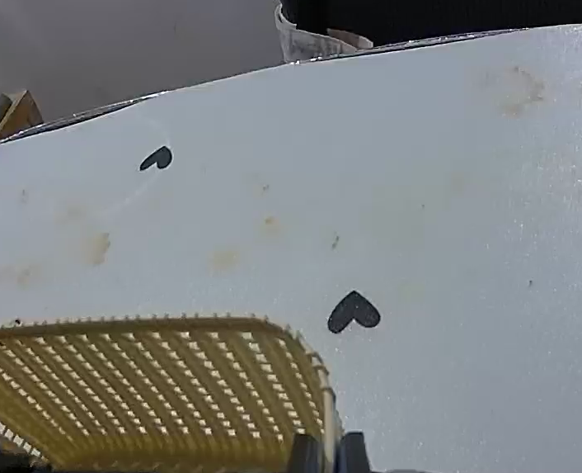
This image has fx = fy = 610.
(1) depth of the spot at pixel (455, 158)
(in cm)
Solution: 37.1
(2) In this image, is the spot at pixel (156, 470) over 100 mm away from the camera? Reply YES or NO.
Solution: YES
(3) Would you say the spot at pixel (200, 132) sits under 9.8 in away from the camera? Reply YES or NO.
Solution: NO
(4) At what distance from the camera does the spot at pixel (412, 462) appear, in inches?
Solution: 9.8
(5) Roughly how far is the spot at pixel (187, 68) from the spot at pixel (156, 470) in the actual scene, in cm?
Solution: 105.9
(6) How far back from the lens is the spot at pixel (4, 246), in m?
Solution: 0.461
